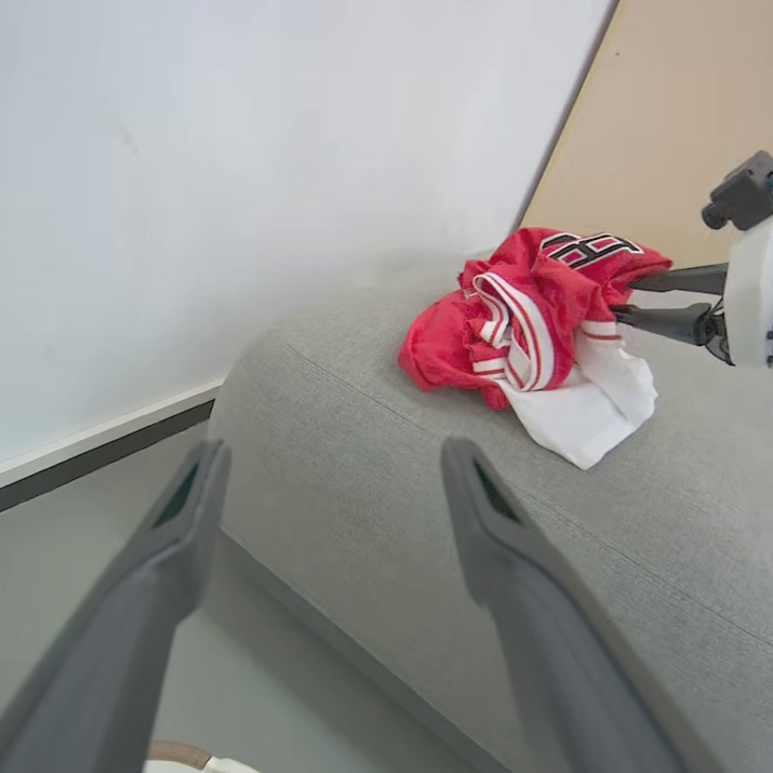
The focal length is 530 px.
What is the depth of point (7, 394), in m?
0.56
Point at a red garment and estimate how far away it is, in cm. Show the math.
Position in the image: (496, 331)
Opposite edges: (420, 386), (631, 243)
Size in pixels = sqrt((631 - 420)^2 + (386 - 243)^2) = 255 px
Actual size: about 20.6 cm
Distance from the camera = focal length * actual size / size in pixels = 530 * 20.6 / 255 = 42.8 cm
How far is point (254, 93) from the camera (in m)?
0.61
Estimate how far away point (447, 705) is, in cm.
45.2
